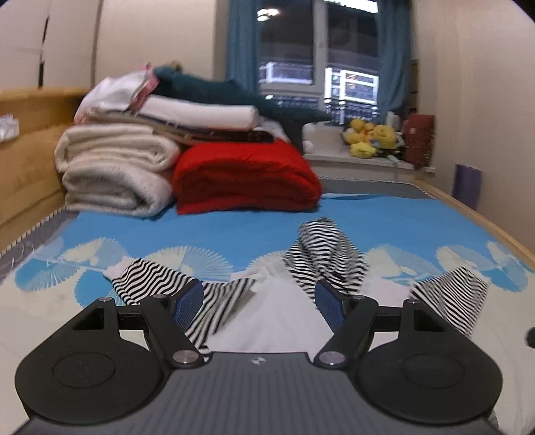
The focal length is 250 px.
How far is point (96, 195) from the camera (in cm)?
88.9
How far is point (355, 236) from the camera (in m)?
0.803
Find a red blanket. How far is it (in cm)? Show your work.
Location: (221, 175)
Opposite edges: (172, 178), (314, 174)
Size in the image = √((314 − 172)² + (178 − 174)²) = 142 px
Real size ≈ 54.1 cm
Depth = focal length × real size / size in the image = 250 × 54.1 / 142 = 95.2 cm
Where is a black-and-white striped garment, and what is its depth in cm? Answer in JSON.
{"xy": [322, 253], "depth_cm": 63.0}
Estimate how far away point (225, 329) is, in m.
0.434
